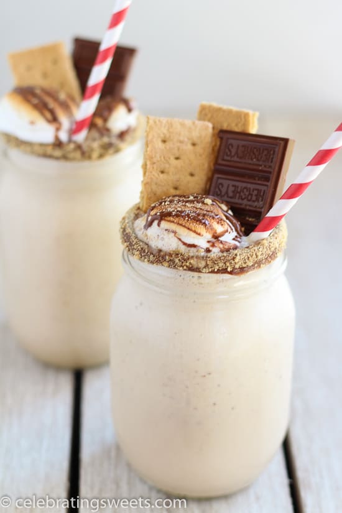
Compared to 0.01 m, is the chocolate bar square seen at x=250, y=173 wider?
A) No
B) Yes
=> B)
0.018 m of clearance, enough for the graham cracker square seen at x=175, y=158?
A) No
B) Yes
=> A)
Grasp planning: width of the mason jar seen at x=200, y=373?
A) 0.081 m
B) 0.020 m
C) 0.161 m
D) 0.040 m
=> A)
For this image, determine the depth of the chocolate bar square seen at x=250, y=173.
A) 0.291 m
B) 0.819 m
C) 0.174 m
D) 0.488 m
=> D)
